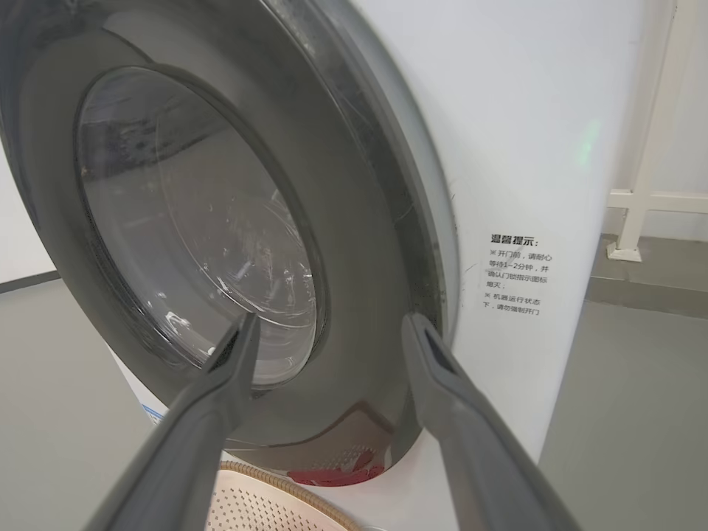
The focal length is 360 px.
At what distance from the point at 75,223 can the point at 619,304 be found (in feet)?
3.888

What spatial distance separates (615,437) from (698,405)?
0.658 feet

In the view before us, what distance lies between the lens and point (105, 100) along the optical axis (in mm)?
285

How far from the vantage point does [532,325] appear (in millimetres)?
220

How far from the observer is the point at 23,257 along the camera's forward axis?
154.4 centimetres

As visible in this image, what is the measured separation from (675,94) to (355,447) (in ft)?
3.509

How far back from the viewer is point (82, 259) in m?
0.399

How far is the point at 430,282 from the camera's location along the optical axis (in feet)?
0.607

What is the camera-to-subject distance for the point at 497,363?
24.2 centimetres

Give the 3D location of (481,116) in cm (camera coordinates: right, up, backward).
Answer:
(6.1, 7.1, -18.5)

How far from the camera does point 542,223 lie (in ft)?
0.638

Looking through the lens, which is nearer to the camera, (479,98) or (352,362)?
(479,98)

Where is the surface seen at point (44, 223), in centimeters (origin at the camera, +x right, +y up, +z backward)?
(-35.4, 4.9, -38.0)

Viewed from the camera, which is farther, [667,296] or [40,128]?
[667,296]

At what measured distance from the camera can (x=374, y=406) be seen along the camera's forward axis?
0.247m

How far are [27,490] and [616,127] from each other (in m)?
1.026

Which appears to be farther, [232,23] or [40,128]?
[40,128]
